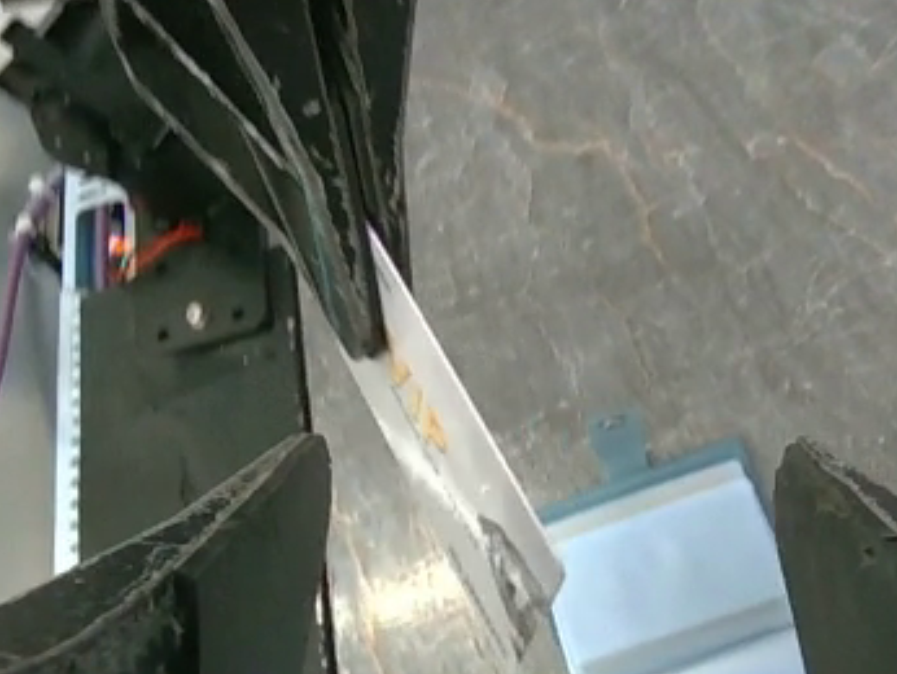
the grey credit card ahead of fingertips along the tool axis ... 1 inch
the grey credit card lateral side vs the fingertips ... left
